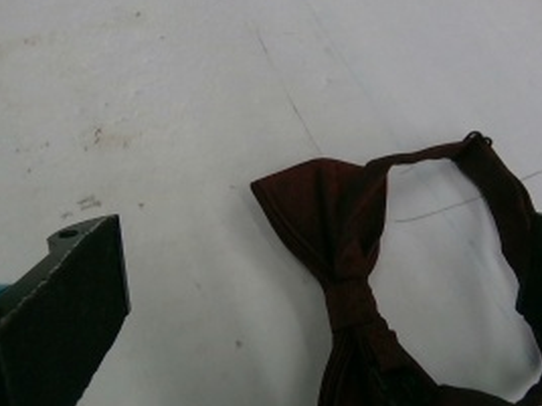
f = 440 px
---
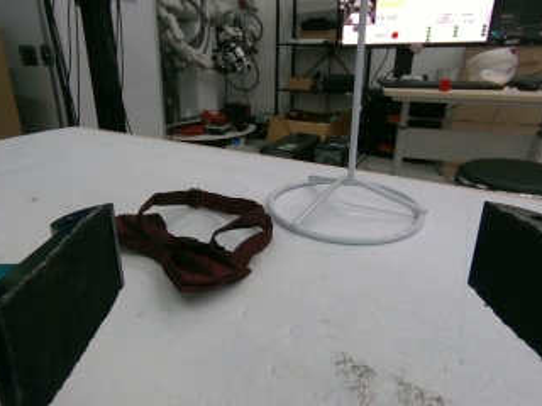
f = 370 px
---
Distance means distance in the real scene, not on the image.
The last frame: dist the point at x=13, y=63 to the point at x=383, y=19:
200 cm
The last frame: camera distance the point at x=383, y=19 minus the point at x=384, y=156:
-105 cm
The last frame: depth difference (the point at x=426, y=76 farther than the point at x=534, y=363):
144 cm
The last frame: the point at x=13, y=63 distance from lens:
203 cm
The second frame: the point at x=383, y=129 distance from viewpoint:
259 cm
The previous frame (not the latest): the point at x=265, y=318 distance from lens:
16 cm
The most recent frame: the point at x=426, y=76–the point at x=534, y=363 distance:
166 cm
